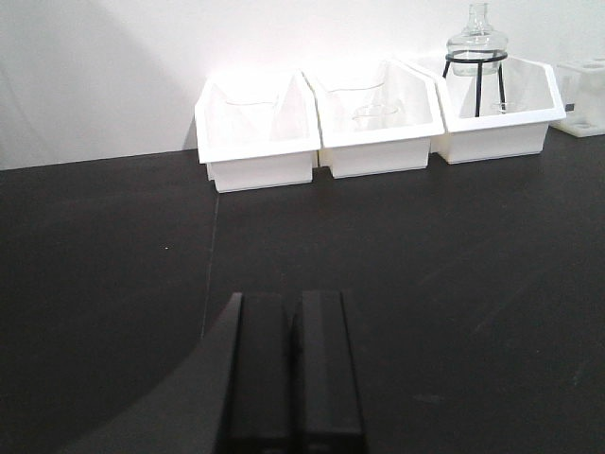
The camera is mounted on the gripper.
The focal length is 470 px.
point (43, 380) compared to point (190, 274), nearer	point (43, 380)
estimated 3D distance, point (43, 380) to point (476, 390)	30.5 centimeters
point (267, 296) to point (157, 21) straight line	69.8 centimeters
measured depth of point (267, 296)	11.2 centimeters
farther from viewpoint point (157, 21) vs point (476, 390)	point (157, 21)
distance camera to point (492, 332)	34.9 centimeters
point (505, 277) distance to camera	40.8 centimeters
